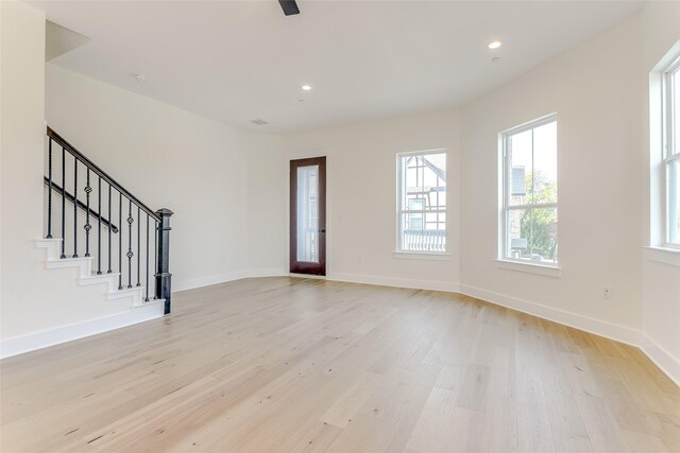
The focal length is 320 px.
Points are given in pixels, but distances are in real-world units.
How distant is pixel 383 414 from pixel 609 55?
3.64m

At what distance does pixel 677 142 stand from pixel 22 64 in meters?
5.24

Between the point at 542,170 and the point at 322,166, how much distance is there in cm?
361

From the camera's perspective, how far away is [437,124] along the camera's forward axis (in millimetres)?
5039

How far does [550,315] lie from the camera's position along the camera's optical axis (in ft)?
11.3

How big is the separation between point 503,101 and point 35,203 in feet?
16.6

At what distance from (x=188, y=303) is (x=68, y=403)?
7.61 ft

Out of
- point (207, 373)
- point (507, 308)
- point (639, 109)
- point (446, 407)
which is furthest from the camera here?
point (507, 308)

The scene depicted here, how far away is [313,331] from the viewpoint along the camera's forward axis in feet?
10.1

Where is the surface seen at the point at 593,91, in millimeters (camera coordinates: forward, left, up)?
(3057, -2443, 1301)

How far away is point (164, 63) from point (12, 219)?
2094 mm

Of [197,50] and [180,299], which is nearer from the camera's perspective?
[197,50]

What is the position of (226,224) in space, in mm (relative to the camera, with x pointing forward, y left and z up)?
(5766, 2058, 39)

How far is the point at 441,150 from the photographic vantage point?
503 centimetres

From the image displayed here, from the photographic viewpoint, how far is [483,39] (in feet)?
9.87

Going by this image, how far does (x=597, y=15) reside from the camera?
2705 mm

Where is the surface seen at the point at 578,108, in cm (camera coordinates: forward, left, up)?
(319, -240, 119)

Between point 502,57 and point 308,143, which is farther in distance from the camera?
point 308,143

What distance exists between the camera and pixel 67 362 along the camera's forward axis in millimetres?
2389

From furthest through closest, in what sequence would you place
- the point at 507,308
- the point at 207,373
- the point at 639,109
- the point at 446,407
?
the point at 507,308 → the point at 639,109 → the point at 207,373 → the point at 446,407

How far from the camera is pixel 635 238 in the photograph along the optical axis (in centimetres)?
274

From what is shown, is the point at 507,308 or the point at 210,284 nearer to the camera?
the point at 507,308

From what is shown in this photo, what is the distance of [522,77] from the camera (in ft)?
12.5
